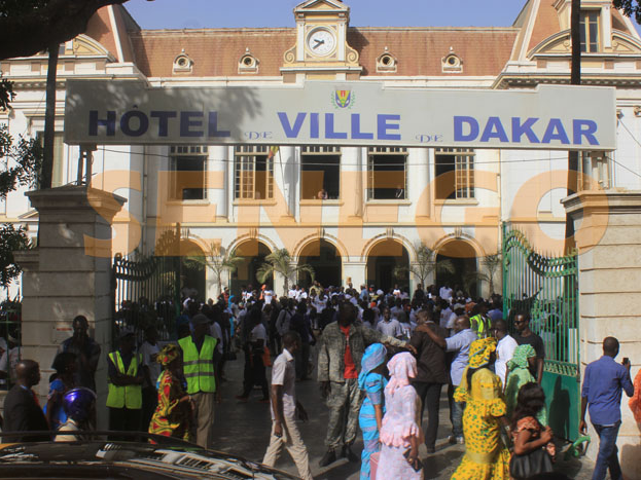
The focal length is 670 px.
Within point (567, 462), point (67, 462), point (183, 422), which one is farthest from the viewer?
point (567, 462)

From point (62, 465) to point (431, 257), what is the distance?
26.5 meters

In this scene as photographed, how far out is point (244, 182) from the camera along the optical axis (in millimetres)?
30202

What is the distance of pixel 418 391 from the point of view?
27.0 feet

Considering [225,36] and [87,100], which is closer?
[87,100]

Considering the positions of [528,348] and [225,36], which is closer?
[528,348]

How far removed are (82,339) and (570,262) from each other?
5.72 m

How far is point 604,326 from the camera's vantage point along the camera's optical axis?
747 centimetres

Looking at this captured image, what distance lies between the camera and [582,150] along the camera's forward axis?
8503mm

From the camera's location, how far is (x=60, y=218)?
7.67 metres

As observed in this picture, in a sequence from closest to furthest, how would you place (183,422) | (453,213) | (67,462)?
(67,462)
(183,422)
(453,213)

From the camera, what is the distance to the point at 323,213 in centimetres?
2968

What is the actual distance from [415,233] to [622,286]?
859 inches

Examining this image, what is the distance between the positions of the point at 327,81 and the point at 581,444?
17.5 feet

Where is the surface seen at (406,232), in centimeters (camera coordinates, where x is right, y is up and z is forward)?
(378, 31, 2930)

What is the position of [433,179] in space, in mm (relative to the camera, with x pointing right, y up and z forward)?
(4992, 2677, 29559)

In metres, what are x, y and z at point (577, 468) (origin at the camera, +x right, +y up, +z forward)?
(2.82, -2.50, 7.32)

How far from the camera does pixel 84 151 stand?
28.9 feet

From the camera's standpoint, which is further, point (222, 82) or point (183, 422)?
point (222, 82)

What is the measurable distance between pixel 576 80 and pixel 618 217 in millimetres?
5601

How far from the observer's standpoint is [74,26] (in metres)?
6.26

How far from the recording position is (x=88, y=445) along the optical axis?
3494 millimetres

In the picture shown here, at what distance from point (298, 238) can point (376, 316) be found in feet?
46.4
